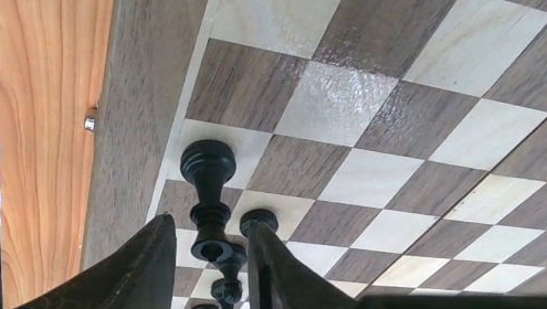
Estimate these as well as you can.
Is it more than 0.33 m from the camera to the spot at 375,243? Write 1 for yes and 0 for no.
0
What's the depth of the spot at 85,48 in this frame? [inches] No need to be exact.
6 in.
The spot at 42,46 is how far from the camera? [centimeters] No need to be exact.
15 cm.
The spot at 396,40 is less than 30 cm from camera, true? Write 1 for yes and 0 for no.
1
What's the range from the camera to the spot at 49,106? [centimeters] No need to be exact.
17 cm.
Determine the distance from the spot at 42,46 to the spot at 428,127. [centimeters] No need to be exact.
13 cm.
